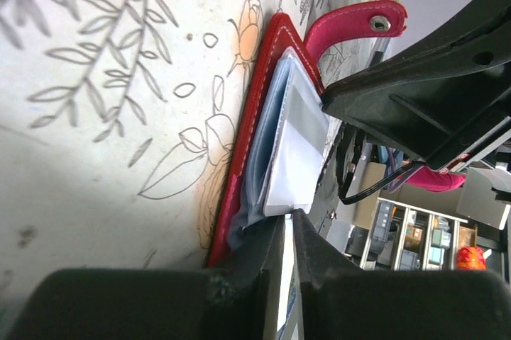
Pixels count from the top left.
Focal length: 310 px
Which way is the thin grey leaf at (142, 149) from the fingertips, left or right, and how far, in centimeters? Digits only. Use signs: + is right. -3.0
